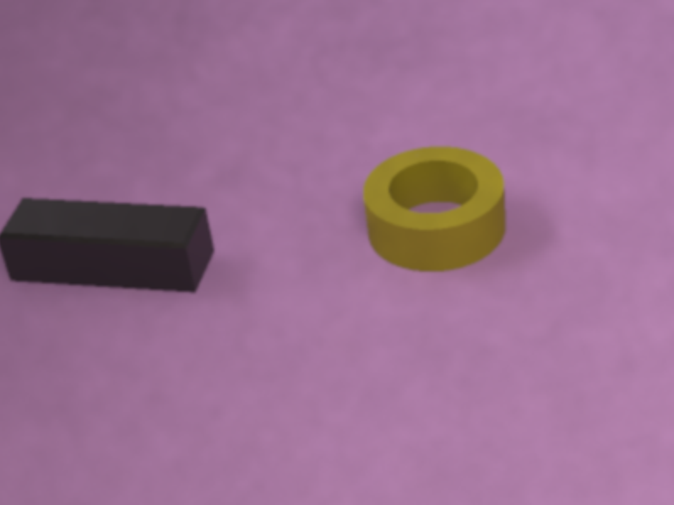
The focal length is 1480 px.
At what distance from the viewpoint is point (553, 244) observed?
0.524m

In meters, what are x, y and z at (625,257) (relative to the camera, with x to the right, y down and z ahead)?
(0.101, 0.002, 0.513)

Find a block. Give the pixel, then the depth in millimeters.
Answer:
(107, 244), 516 millimeters

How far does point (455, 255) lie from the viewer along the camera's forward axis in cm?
51.5

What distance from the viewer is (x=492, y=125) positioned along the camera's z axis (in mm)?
587

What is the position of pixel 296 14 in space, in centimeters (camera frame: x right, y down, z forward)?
(-1.8, -10.8, 67.3)

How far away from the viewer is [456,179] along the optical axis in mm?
541

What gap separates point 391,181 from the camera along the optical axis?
20.94 inches

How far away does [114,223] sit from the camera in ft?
1.715

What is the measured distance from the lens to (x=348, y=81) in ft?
2.046

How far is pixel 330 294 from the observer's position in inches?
20.27
